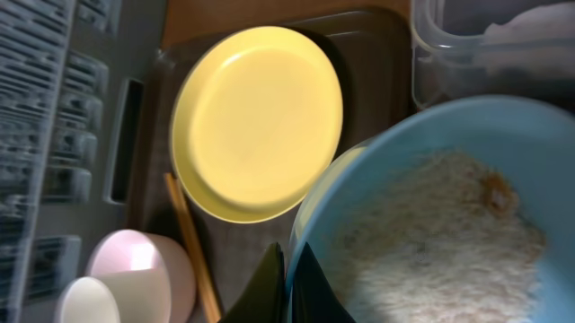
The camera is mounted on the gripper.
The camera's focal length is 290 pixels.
Operator: So is the point at x=450, y=213 further from the camera than 0.3 meters, would you say?
Robot: no
Operator: Estimate the camera's range to the point at x=230, y=55.
Robot: 0.300 meters
Operator: Camera-to-point at x=411, y=82 range?
Robot: 0.222 meters
Operator: The point at x=485, y=69 vs the point at x=210, y=111, which is nearer the lens?
Robot: the point at x=485, y=69
Operator: Which object has the greater depth, the point at x=305, y=252 or the point at x=154, y=130?
Robot: the point at x=154, y=130
Operator: Please determine how far apart the point at x=305, y=252 and the point at x=485, y=69 are.
Robot: 0.194 meters
